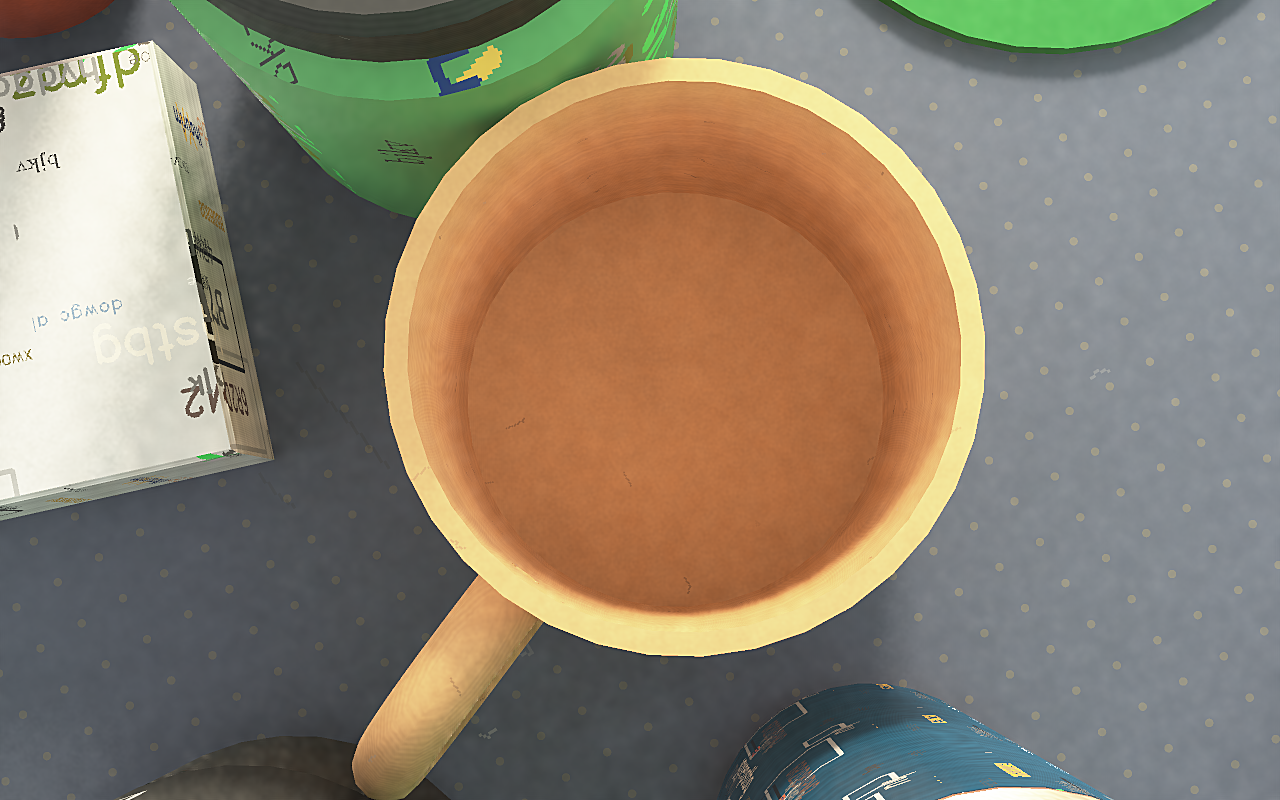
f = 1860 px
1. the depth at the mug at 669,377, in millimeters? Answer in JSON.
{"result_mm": 313}
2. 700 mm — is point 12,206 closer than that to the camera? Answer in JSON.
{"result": true}
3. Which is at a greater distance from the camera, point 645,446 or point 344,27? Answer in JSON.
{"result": "point 645,446"}
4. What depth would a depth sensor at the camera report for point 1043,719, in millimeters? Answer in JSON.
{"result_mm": 312}
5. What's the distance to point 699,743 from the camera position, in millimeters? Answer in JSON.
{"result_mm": 312}
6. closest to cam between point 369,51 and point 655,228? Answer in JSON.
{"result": "point 369,51"}
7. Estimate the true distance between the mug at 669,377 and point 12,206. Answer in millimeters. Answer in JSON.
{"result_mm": 109}
